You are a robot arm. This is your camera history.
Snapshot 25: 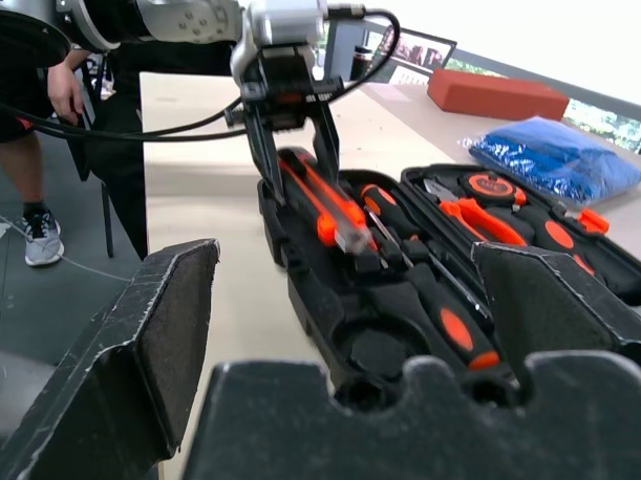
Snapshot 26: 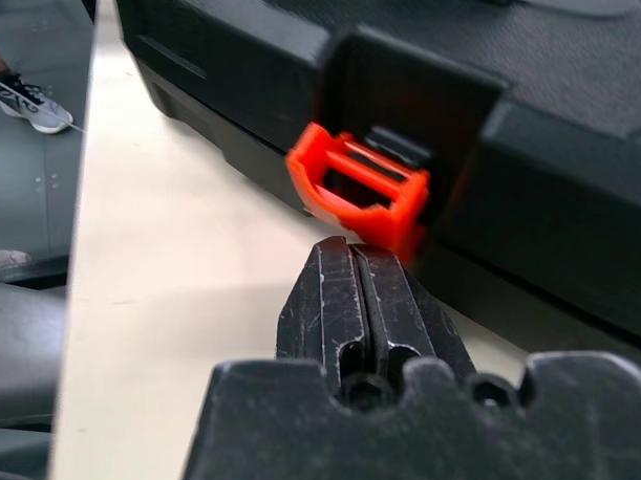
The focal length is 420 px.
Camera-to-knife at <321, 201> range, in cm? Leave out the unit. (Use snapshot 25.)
31.0

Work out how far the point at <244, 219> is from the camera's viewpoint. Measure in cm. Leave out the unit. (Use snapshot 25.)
36.0

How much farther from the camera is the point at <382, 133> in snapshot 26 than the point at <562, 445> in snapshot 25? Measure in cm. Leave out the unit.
5.7

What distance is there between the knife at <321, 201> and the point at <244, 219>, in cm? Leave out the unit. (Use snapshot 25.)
8.4

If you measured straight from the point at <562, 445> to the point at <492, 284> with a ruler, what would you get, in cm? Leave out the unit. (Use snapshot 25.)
5.5

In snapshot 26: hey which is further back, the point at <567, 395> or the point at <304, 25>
point at <304, 25>

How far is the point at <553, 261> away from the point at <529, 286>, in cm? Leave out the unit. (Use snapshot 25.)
0.6

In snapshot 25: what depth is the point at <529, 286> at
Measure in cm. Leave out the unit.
7.7

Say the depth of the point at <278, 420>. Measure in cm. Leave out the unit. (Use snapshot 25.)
4.4

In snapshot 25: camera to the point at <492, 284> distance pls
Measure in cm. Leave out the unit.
9.2

